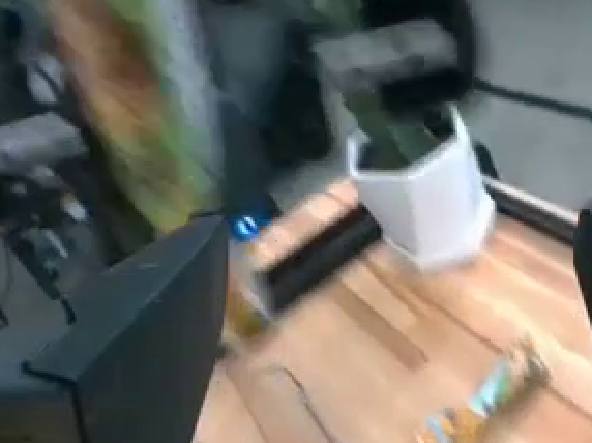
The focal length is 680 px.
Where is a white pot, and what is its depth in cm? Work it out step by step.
Position in the image: (429, 203)
Edge pixels: (371, 212), (478, 173)
Apparent size = sqrt((478 - 371)**2 + (212 - 173)**2) = 114 px
Real size ~ 12.3 cm
Distance = focal length * real size / apparent size = 680 * 12.3 / 114 = 73.4 cm
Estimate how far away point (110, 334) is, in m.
0.066
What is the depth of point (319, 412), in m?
0.639
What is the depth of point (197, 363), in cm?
8.9
